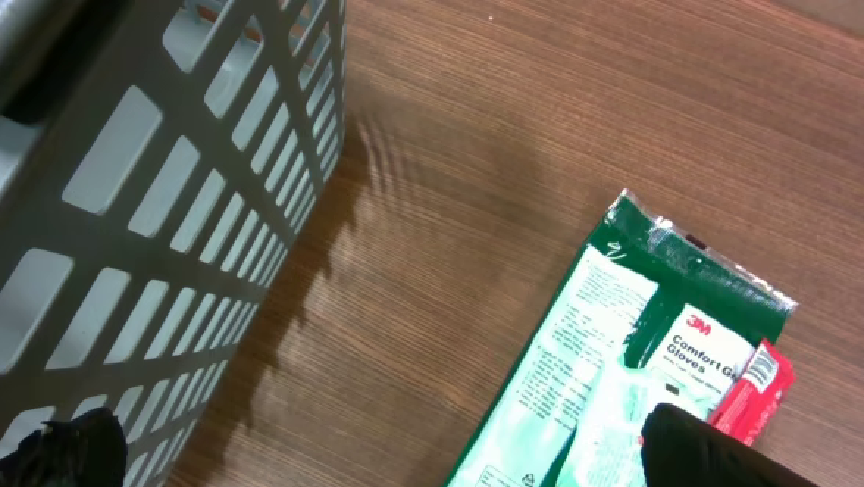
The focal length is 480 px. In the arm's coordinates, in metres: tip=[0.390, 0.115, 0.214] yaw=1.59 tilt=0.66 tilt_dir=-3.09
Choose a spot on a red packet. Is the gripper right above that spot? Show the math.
Red packet: pixel (754, 390)
Where the gripper would land: (401, 385)
Error right in the image ≈ 0.218 m
Error up in the image ≈ -0.001 m
Image right, in the arm's axes = (cos(yaw), sin(yaw)) = (cos(1.59), sin(1.59)) = (-0.019, 1.000)
Image up, in the arm's axes = (-sin(yaw), cos(yaw)) = (-1.000, -0.019)
Move = error right × image right + error up × image up = 0.218 × (-0.019, 1.000) + (-0.001) × (-1.000, -0.019) = (-0.003, 0.218) m
New position = tip + move = (0.390, 0.115) + (-0.003, 0.218) = (0.387, 0.333) m
Length of the move = √((-0.003)² + 0.218²) = 0.218 m
Lined up (within 0.02 m)? 0.218 ≥ 0.02, so no
